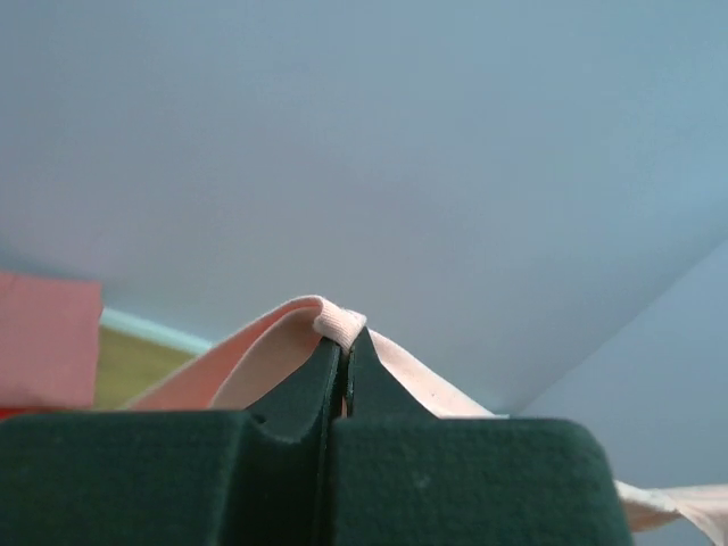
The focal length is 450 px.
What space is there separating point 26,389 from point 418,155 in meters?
0.58

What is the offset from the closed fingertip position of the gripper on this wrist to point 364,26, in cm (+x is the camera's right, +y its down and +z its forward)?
(0.3, -33.1, 39.9)

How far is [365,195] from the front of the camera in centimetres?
68.6

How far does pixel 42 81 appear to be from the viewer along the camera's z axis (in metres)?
0.52

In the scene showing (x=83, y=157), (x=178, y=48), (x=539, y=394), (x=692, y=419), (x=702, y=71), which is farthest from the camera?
(x=539, y=394)

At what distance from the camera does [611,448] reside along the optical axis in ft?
2.96

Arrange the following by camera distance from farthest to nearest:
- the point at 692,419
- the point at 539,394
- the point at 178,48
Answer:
the point at 539,394 → the point at 692,419 → the point at 178,48

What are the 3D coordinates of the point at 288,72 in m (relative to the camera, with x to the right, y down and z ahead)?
(-0.100, -0.263, 0.565)

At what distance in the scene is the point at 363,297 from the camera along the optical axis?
0.80 m

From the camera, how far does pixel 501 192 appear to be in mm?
724

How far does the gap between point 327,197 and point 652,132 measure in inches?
20.73

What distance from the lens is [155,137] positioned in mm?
583

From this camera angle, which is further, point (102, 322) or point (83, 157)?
point (102, 322)

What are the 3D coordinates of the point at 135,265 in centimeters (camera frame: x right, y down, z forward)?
(-36.0, -2.0, 68.9)

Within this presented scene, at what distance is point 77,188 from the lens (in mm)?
605

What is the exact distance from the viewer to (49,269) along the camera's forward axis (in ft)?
2.19

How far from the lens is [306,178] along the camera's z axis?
654mm

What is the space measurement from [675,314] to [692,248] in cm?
13.5

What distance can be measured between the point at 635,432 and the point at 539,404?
0.22 metres

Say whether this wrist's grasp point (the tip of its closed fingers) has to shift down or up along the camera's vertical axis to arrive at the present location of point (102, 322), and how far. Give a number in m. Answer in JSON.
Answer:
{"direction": "down", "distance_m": 0.051}

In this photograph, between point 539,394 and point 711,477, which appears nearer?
point 711,477

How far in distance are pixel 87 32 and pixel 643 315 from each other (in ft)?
3.53

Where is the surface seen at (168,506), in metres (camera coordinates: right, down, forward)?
(-0.013, 0.015, 0.030)

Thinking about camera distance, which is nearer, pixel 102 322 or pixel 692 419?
pixel 102 322

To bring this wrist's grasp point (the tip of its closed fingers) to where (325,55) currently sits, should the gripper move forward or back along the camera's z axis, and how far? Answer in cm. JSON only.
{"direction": "forward", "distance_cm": 41.1}

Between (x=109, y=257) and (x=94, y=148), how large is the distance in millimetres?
172

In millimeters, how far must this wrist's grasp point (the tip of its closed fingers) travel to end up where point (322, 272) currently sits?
612
